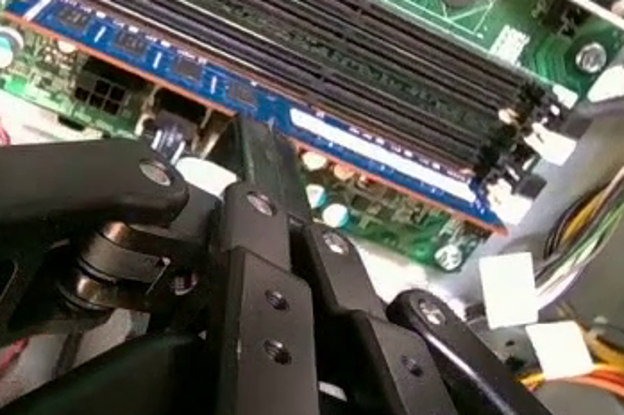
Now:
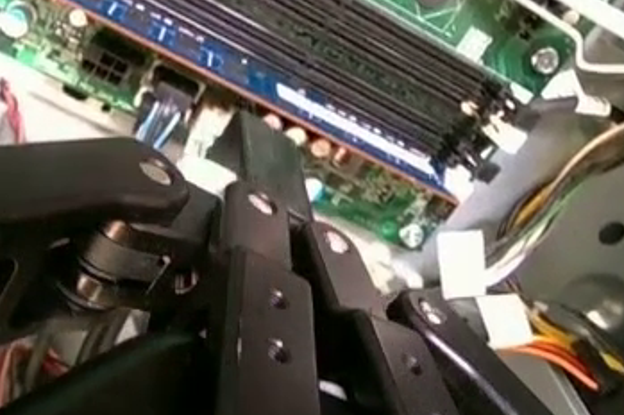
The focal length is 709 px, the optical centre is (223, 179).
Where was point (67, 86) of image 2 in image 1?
[62, 117]
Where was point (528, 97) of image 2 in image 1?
[573, 100]
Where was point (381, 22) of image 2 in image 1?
[404, 27]
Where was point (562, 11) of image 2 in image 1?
[610, 2]
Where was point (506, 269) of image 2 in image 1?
[556, 290]
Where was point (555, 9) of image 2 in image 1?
[602, 0]
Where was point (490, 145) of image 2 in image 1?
[533, 156]
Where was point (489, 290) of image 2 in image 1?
[541, 317]
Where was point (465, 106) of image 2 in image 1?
[503, 114]
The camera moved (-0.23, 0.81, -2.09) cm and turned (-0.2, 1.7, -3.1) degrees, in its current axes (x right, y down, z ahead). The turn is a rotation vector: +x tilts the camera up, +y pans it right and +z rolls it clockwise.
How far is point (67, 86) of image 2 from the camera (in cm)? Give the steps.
In image 1: (62, 117)
Lens distortion: small
Corrected for the turn = (62, 117) rotated by (0.2, -1.7, 3.1) degrees = (43, 105)
Disparity in x = 43 - 67 = -24 px
Pixels from centre = 43 - 223 = -180 px
Depth = (focal length * move right - pixels from centre * move ahead) / disparity = (709 * (-0.23) - (-180) * (-2.09)) / (-24) = (-163.07 - 376.2) / (-24) = -539.27 / (-24) = 22.5 cm
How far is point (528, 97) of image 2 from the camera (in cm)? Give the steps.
In image 1: (573, 100)
Lens distortion: small
Corrected for the turn = (573, 100) rotated by (0.2, -1.7, 3.1) degrees = (551, 117)
Disparity in x = 551 - 528 = 23 px
Pixels from centre = 551 - 223 = 328 px
Depth = (focal length * move right - pixels from centre * move ahead) / disparity = (709 * (-0.23) - 328 * (-2.09)) / 23 = (-163.07 - (-685.52)) / 23 = 522.45 / 23 = 22.7 cm
